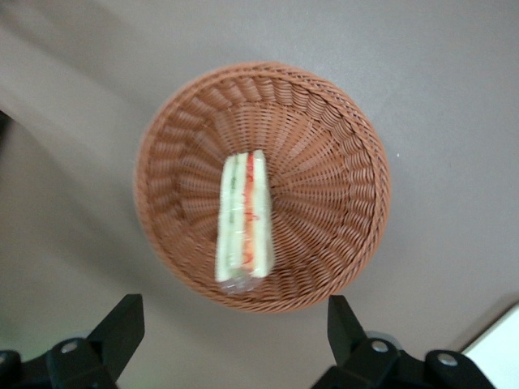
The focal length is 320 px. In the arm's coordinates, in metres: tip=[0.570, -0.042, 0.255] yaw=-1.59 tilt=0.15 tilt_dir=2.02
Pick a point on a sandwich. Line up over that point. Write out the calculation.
Sandwich: pixel (243, 220)
Where the gripper would land: (276, 196)
Gap right in the picture ≈ -0.028 m
Gap up in the picture ≈ -0.009 m
Picture right, in the arm's axes = (cos(yaw), sin(yaw)) = (cos(-1.59), sin(-1.59)) = (-0.019, -1.000)
Picture up, in the arm's axes = (-sin(yaw), cos(yaw)) = (1.000, -0.019)
Move = gap right * picture right + gap up * picture up = -0.028 * (-0.019, -1.000) + (-0.009) * (1.000, -0.019) = (-0.008, 0.028) m
Target = tip + move = (0.570, -0.042) + (-0.008, 0.028) = (0.562, -0.014) m
Distance to move = sqrt((-0.008)^2 + 0.028^2) = 0.029 m
Lined up already (within 0.02 m)? 0.029 >= 0.02, so no
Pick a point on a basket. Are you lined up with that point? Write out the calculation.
Basket: pixel (358, 130)
Where the gripper would land: (276, 196)
Gap right in the picture ≈ 0.088 m
Gap up in the picture ≈ 0.081 m
Picture right, in the arm's axes = (cos(yaw), sin(yaw)) = (cos(-1.59), sin(-1.59)) = (-0.019, -1.000)
Picture up, in the arm's axes = (-sin(yaw), cos(yaw)) = (1.000, -0.019)
Move = gap right * picture right + gap up * picture up = 0.088 * (-0.019, -1.000) + 0.081 * (1.000, -0.019) = (0.079, -0.090) m
Target = tip + move = (0.570, -0.042) + (0.079, -0.090) = (0.649, -0.132) m
Distance to move = sqrt(0.079^2 + (-0.090)^2) = 0.120 m
Lined up (within 0.02 m)? 0.120 >= 0.02, so no
